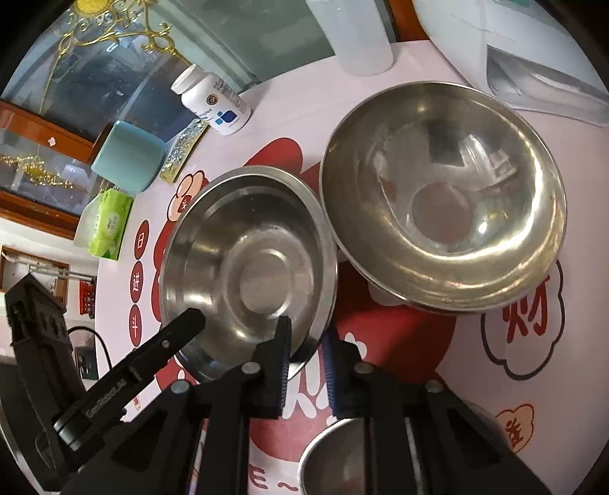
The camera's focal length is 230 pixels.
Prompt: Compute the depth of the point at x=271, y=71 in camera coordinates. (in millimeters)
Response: 309 mm

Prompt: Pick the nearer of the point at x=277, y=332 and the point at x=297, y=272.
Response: the point at x=277, y=332

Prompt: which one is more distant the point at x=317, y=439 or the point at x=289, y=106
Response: the point at x=289, y=106

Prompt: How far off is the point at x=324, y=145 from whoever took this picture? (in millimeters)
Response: 186 mm

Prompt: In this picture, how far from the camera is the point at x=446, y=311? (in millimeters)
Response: 73 mm

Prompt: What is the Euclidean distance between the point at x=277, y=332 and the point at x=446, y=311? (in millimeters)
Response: 74 mm

